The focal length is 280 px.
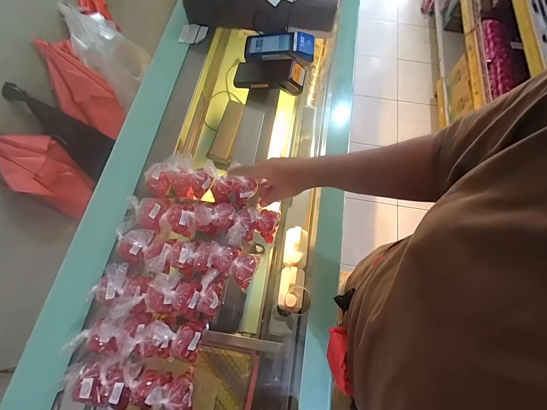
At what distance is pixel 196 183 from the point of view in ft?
2.047

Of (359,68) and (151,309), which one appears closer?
(151,309)

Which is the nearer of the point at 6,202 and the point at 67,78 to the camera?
the point at 6,202

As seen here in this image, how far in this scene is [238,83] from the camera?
2.485 ft

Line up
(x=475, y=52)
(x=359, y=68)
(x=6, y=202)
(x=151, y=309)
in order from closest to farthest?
(x=151, y=309) → (x=6, y=202) → (x=475, y=52) → (x=359, y=68)

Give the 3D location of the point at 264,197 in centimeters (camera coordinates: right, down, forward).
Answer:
(-1.9, -1.7, 60.4)

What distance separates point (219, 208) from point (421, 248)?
406mm

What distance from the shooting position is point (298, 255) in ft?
2.757

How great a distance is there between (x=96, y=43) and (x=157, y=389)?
1182 mm

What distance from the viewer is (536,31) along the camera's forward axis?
3.421ft

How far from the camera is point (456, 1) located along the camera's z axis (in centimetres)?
169.7

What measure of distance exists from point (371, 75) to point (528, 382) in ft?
6.832

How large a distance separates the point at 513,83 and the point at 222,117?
1286mm

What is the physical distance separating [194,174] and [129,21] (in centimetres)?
126.3

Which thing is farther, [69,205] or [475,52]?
[475,52]

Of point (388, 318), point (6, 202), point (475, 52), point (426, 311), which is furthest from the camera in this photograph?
point (475, 52)

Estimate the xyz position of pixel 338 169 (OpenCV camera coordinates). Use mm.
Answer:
(117, -63, 496)

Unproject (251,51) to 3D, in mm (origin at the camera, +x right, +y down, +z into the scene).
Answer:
(-63, -441, 794)

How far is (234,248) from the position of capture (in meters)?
0.581

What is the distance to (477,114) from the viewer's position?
33.9 centimetres

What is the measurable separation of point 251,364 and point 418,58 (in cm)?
210.7

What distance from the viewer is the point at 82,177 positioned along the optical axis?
3.555ft

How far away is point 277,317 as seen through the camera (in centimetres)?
92.6
